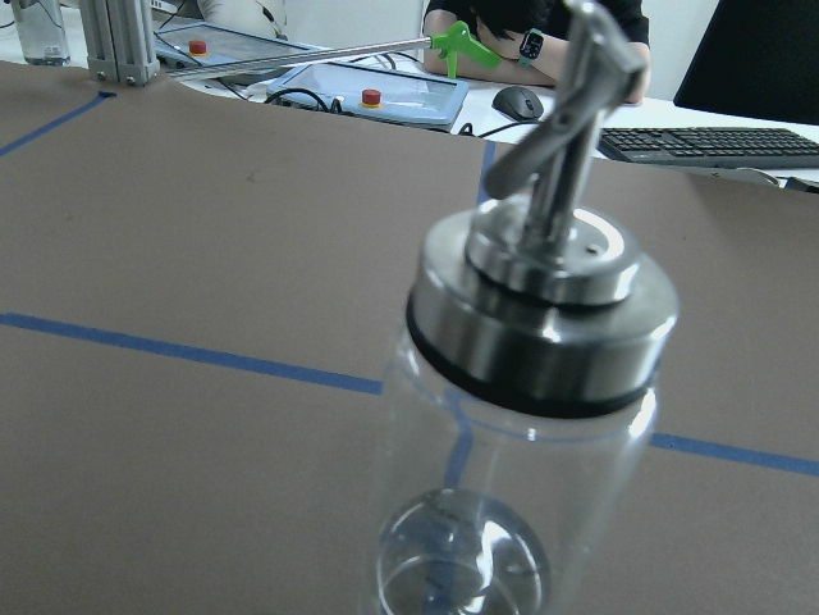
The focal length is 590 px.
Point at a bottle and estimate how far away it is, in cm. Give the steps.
Location: (41, 35)
Edge pixels: (19, 36), (63, 27)
Span in pixels = √((63 - 19)² + (36 - 27)²) = 45 px
Actual span ≈ 6.9 cm
Depth = focal length · actual span / span in pixels = 590 · 6.9 / 45 = 90.5 cm
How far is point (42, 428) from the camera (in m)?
0.273
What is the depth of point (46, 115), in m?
0.558
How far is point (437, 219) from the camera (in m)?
0.483
